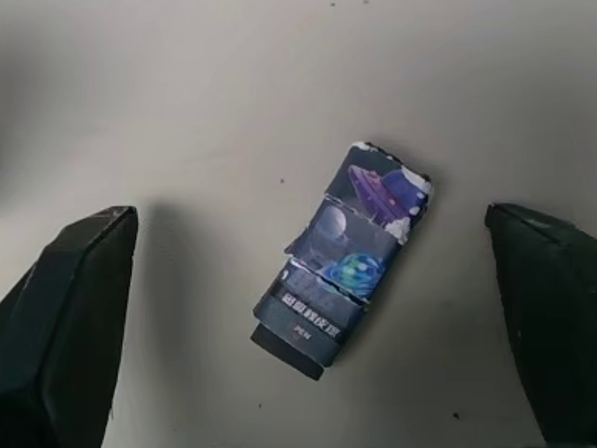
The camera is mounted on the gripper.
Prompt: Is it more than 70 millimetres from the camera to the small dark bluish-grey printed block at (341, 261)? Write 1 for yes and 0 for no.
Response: 1

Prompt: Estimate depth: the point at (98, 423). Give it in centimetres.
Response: 9.5 centimetres.

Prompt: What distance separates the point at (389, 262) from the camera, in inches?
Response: 4.3 inches.

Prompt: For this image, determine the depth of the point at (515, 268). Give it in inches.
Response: 4.3 inches.

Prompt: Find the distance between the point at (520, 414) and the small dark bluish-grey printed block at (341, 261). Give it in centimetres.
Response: 4.4 centimetres.

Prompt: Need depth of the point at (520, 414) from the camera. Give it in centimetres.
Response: 11.6 centimetres.

